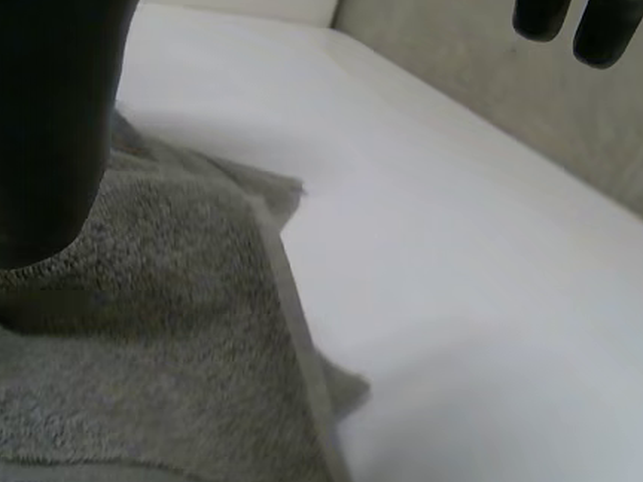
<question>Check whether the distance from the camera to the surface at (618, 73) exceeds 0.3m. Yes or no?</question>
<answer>Yes.</answer>
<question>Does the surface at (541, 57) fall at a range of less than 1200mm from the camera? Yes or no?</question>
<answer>Yes.</answer>
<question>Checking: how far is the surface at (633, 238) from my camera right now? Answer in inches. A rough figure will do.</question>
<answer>Approximately 23in.</answer>
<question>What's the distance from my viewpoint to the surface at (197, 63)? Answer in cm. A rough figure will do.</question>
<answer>Approximately 66cm.</answer>
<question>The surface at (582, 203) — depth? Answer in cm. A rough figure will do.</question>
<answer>Approximately 64cm.</answer>
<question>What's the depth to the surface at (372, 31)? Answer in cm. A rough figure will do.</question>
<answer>Approximately 94cm.</answer>
